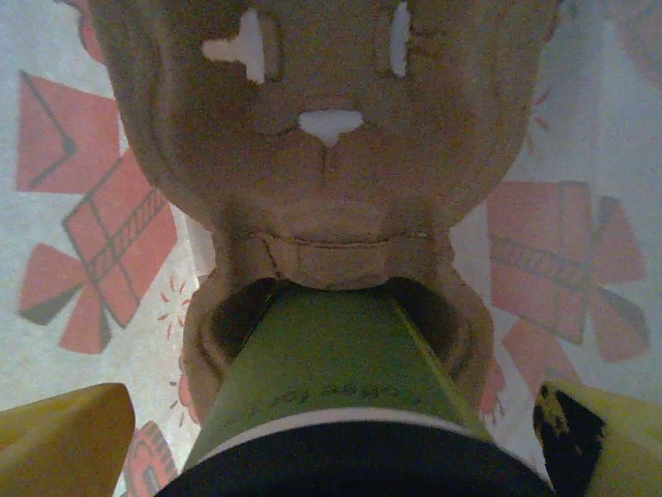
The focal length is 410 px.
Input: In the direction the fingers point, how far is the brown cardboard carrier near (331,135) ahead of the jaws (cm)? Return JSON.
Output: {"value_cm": 7}
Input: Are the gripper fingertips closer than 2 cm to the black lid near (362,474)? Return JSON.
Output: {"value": false}
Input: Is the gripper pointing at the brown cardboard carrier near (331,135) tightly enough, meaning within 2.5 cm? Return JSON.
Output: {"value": false}
